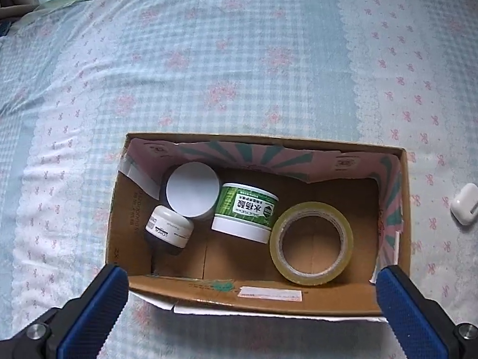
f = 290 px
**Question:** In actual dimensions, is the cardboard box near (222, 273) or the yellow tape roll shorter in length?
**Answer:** The yellow tape roll

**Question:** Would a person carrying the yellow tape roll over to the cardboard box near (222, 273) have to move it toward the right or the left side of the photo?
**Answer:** Left

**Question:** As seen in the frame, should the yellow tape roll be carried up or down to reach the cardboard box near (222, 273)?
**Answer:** Down

